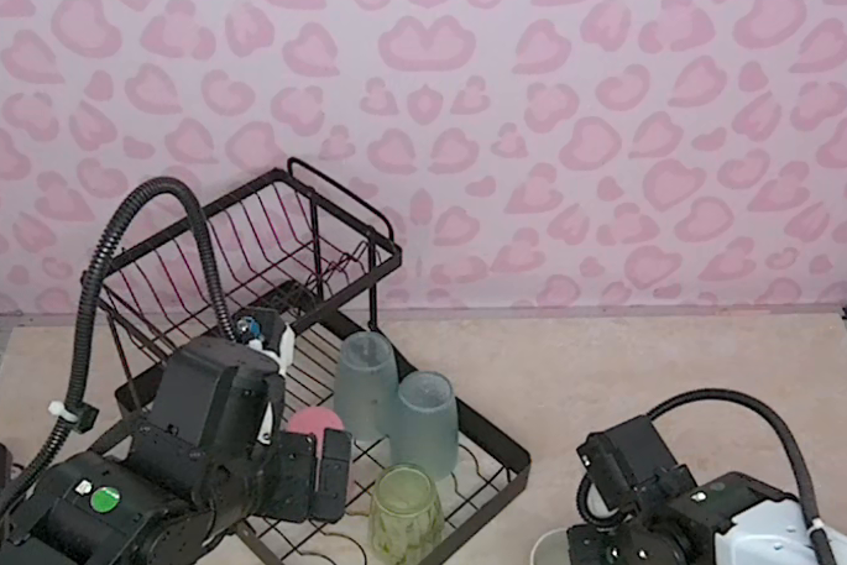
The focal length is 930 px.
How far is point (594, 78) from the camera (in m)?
1.011
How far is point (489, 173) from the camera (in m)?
1.106
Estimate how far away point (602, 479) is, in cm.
74.1
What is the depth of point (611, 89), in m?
1.021
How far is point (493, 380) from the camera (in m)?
1.174
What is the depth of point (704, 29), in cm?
96.9
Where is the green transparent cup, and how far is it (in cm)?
(407, 507), 91.9 cm
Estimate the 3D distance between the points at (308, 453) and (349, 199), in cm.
41.5
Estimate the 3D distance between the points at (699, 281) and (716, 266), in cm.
2.9
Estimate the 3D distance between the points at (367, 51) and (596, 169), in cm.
31.1
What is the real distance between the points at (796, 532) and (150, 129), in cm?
79.7
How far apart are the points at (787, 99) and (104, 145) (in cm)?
77.3
